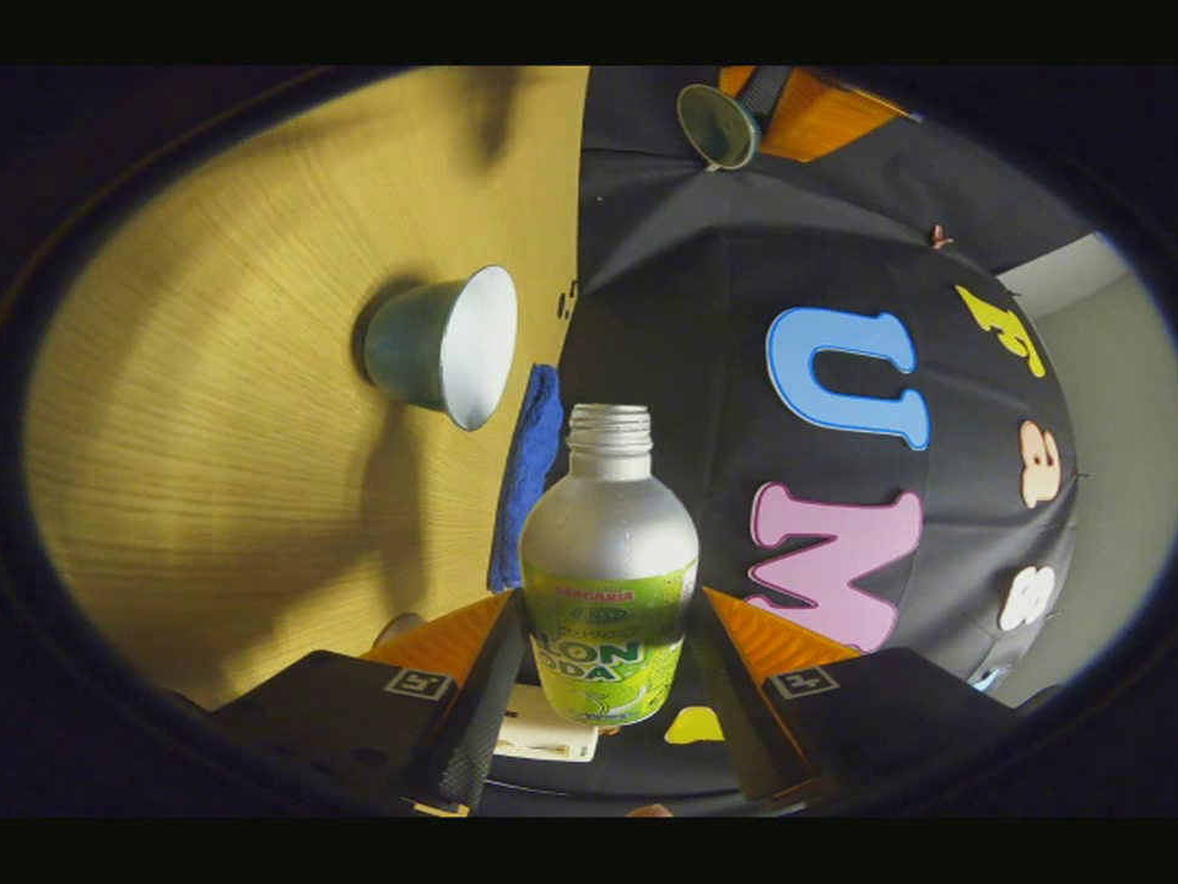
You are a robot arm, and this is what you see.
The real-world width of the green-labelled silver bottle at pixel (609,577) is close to 5.6 centimeters.
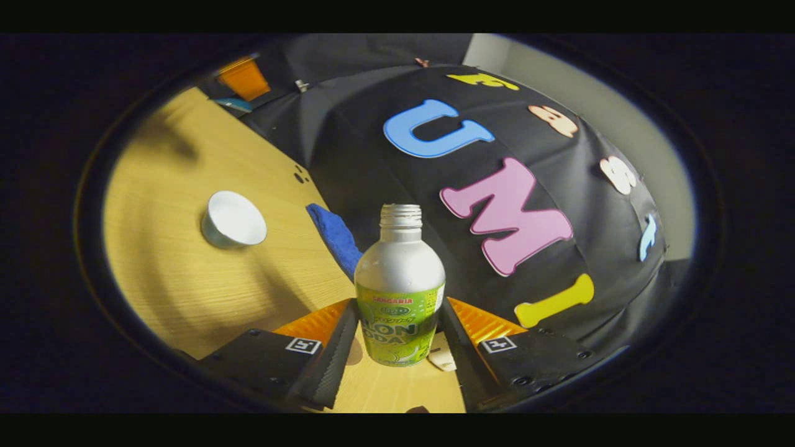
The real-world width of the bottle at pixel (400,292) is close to 5.6 centimeters.
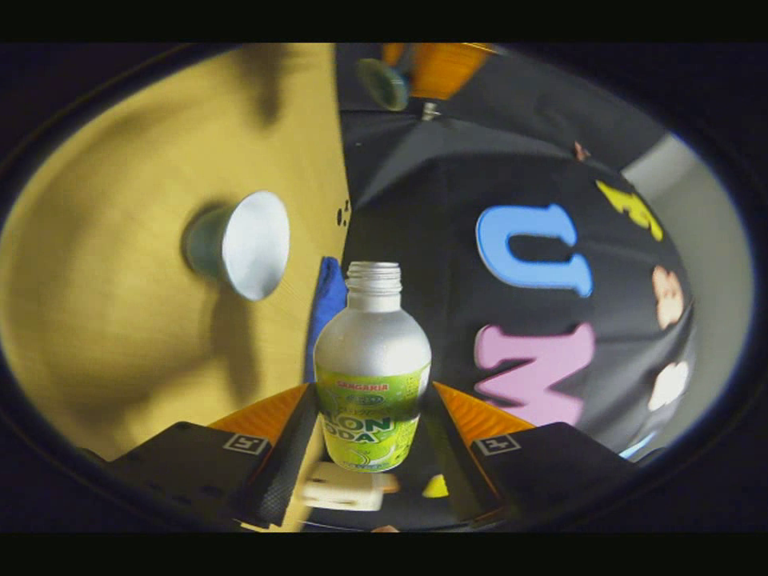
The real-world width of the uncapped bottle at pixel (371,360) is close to 5.6 centimeters.
